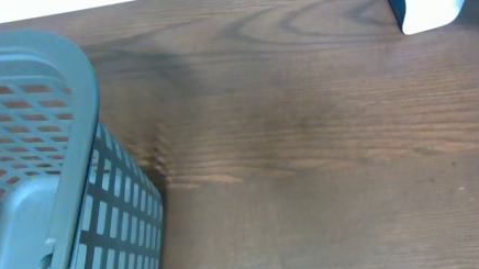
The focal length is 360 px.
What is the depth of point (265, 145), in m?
0.52
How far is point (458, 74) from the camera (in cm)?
52.0
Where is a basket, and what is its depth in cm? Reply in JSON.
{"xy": [36, 203], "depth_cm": 50.0}
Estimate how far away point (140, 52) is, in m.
0.58
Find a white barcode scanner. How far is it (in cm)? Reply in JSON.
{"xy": [425, 2], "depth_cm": 49.4}
